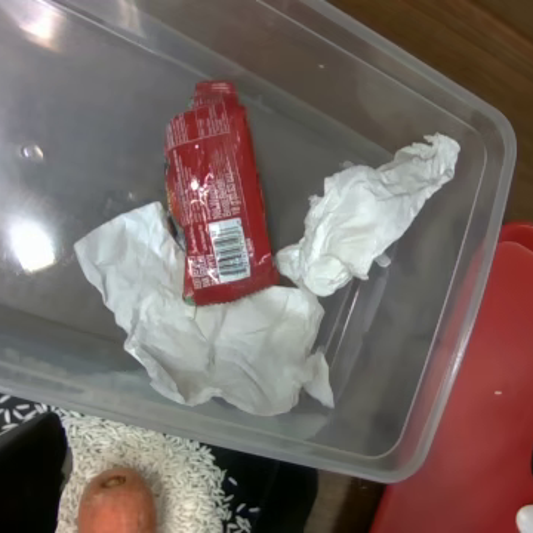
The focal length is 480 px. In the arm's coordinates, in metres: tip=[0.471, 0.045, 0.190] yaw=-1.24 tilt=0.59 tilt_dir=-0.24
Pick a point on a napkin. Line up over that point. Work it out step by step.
Napkin: pixel (230, 341)
Going straight down, the gripper lands at: (194, 343)
Gap right in the picture ≈ 0.021 m
Gap up in the picture ≈ -0.001 m
Picture right, in the arm's axes = (cos(yaw), sin(yaw)) = (cos(-1.24), sin(-1.24)) = (0.325, -0.946)
Picture up, in the arm's axes = (-sin(yaw), cos(yaw)) = (0.946, 0.325)
Move = gap right · picture right + gap up · picture up = 0.021 · (0.325, -0.946) + (-0.001) · (0.946, 0.325) = (0.006, -0.020) m
New position = tip + move = (0.471, 0.045) + (0.006, -0.020) = (0.477, 0.025) m
Length of the move = √(0.006² + (-0.020)²) = 0.021 m
Already lined up (within 0.02 m)? 0.021 ≥ 0.02, so no
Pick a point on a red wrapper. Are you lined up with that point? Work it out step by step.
Red wrapper: pixel (216, 193)
Going straight down, the gripper lands at: (194, 343)
Gap right in the picture ≈ 0.010 m
Gap up in the picture ≈ 0.077 m
Picture right, in the arm's axes = (cos(yaw), sin(yaw)) = (cos(-1.24), sin(-1.24)) = (0.325, -0.946)
Picture up, in the arm's axes = (-sin(yaw), cos(yaw)) = (0.946, 0.325)
Move = gap right · picture right + gap up · picture up = 0.010 · (0.325, -0.946) + 0.077 · (0.946, 0.325) = (0.076, 0.016) m
New position = tip + move = (0.471, 0.045) + (0.076, 0.016) = (0.547, 0.061) m
Length of the move = √(0.076² + 0.016²) = 0.078 m
Lined up (within 0.02 m)? 0.078 ≥ 0.02, so no
